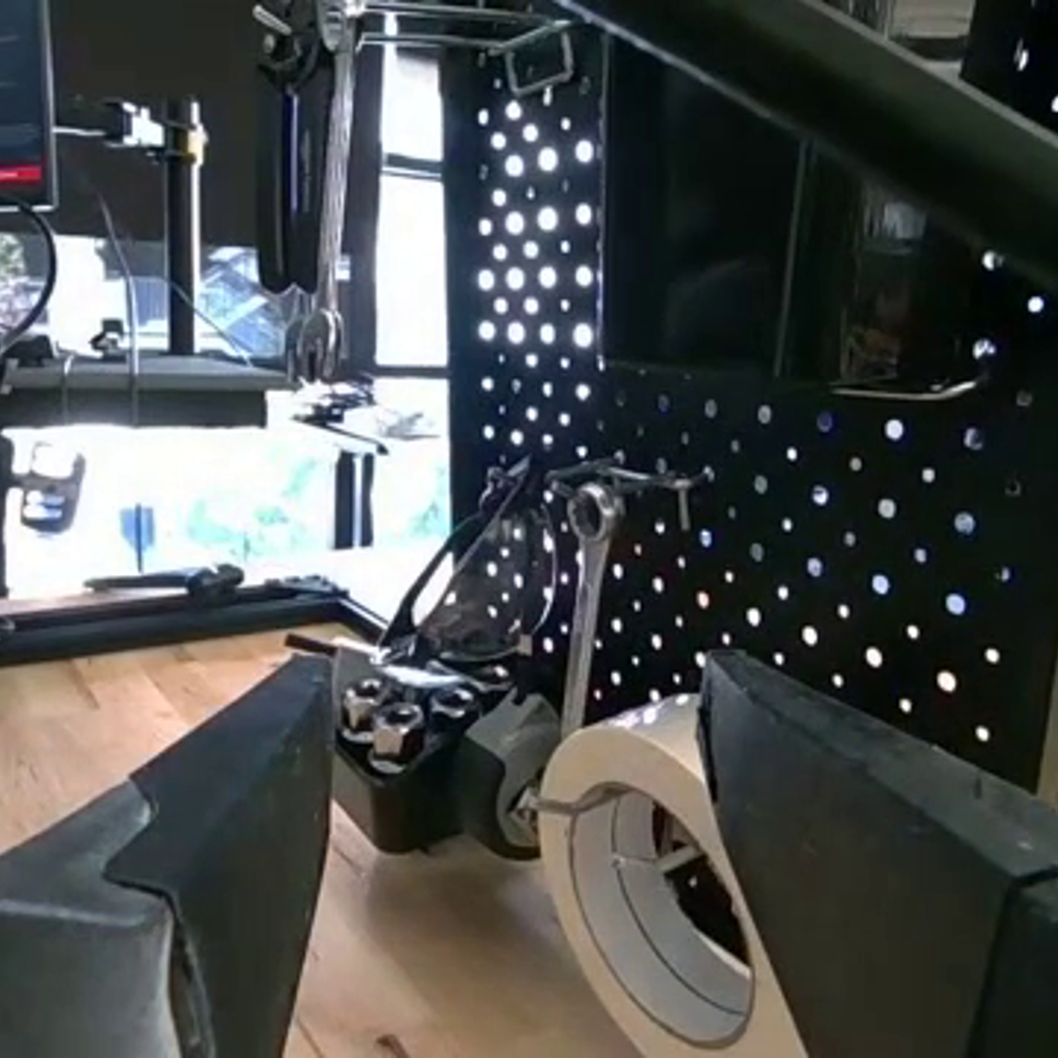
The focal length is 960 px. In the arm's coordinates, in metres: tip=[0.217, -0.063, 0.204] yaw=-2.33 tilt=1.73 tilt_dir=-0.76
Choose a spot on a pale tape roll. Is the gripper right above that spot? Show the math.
Pale tape roll: pixel (695, 1003)
Going straight down, the gripper lands: below the picture
Gap right in the picture ≈ 0.081 m
Gap up in the picture ≈ 0.164 m
Picture right, in the arm's axes = (cos(yaw), sin(yaw)) = (cos(-2.33), sin(-2.33)) = (-0.688, -0.725)
Picture up, in the arm's axes = (-sin(yaw), cos(yaw)) = (0.725, -0.688)
Move = gap right · picture right + gap up · picture up = 0.081 · (-0.688, -0.725) + 0.164 · (0.725, -0.688) = (0.063, -0.172) m
New position = tip + move = (0.217, -0.063) + (0.063, -0.172) = (0.280, -0.235) m
Distance to move = √(0.063² + (-0.172)²) = 0.183 m
Lined up (within 0.02 m)? 0.183 ≥ 0.02, so no
